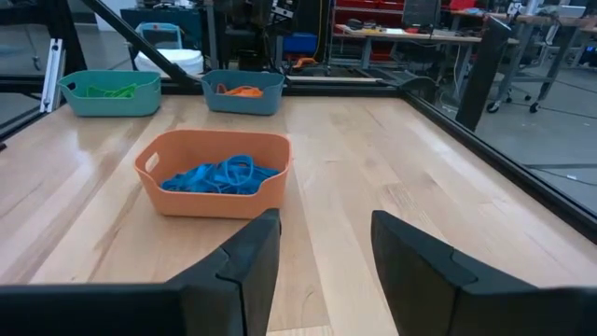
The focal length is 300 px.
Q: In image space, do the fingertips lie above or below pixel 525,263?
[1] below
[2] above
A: [2]
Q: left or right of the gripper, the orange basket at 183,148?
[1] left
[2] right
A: [1]
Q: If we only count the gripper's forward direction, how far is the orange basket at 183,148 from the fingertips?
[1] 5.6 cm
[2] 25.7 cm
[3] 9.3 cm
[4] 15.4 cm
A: [2]
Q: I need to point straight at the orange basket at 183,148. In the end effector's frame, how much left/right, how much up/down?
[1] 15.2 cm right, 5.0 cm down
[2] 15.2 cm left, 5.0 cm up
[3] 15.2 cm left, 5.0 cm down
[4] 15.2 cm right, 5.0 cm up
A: [3]
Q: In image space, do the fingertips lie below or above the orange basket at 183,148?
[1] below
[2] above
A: [1]
